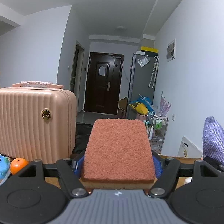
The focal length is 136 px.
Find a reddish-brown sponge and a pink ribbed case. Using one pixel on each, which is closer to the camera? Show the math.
Reddish-brown sponge: pixel (118, 148), depth ≈ 13.3 cm
Pink ribbed case: pixel (31, 125), depth ≈ 31.6 cm
Compare the depths: 13.3 < 31.6
Answer: reddish-brown sponge
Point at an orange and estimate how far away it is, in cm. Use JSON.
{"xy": [18, 165], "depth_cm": 27.7}
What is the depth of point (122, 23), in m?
2.922
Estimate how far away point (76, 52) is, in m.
3.325
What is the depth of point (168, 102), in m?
2.029
